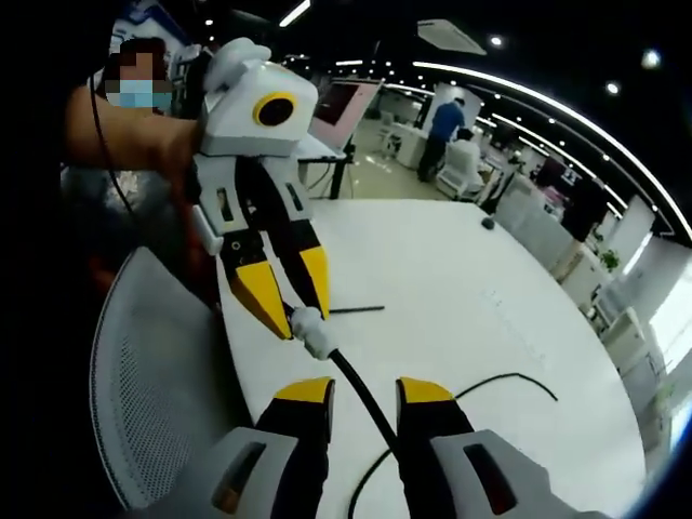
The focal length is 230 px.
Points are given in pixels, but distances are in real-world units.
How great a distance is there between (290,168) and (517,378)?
54.4 centimetres

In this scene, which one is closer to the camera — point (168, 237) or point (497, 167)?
point (168, 237)

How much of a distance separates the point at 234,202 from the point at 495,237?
3.269 feet

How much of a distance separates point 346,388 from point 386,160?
4193mm

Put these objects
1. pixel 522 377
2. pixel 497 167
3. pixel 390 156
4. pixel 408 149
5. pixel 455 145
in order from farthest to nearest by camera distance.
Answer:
pixel 390 156 → pixel 408 149 → pixel 497 167 → pixel 455 145 → pixel 522 377

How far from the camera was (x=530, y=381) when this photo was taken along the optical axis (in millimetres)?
357

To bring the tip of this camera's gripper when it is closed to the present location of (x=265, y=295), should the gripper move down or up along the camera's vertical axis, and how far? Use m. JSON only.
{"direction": "up", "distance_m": 0.046}

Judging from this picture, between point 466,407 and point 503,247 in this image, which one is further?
point 503,247

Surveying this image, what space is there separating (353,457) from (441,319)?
0.313 metres

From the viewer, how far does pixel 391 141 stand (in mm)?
3817

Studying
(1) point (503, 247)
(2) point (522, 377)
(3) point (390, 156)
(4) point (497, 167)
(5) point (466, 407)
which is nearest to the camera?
(5) point (466, 407)

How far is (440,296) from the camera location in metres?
0.485

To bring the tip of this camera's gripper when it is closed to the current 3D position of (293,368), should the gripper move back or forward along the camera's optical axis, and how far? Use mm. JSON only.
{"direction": "forward", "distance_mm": 169}

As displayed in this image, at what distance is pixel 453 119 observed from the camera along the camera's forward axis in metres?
2.457

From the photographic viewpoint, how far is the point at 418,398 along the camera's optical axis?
0.079 m

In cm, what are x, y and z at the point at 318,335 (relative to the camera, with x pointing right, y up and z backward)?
(-2.2, -3.8, -12.5)

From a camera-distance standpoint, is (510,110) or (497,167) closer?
(497,167)

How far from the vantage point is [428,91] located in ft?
14.464

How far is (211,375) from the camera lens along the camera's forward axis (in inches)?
9.53

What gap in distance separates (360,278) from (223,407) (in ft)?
1.125

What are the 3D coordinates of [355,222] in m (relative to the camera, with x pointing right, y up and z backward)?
(-0.003, 0.125, -0.612)

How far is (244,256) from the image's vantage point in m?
0.119

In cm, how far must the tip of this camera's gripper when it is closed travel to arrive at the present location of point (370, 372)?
21.8

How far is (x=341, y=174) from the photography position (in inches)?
29.80

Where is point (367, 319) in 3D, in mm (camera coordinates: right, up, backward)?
(19, -89, -392)

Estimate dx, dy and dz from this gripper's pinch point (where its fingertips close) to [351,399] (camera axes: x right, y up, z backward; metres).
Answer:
(-0.010, -0.121, -0.157)

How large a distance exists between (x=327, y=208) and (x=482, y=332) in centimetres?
51.7
